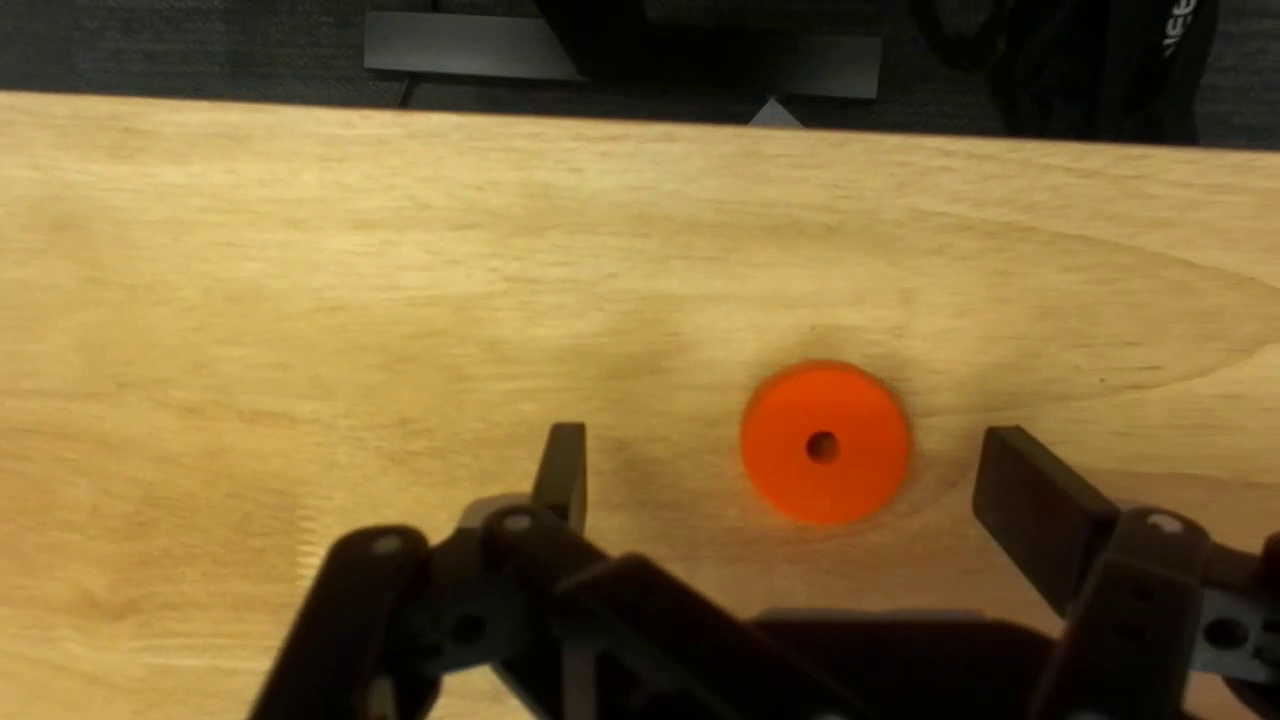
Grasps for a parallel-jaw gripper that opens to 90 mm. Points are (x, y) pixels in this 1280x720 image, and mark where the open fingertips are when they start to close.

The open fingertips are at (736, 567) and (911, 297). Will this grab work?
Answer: Yes

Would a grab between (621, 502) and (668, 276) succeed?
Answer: No

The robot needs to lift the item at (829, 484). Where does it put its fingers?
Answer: [[709, 497], [936, 372]]

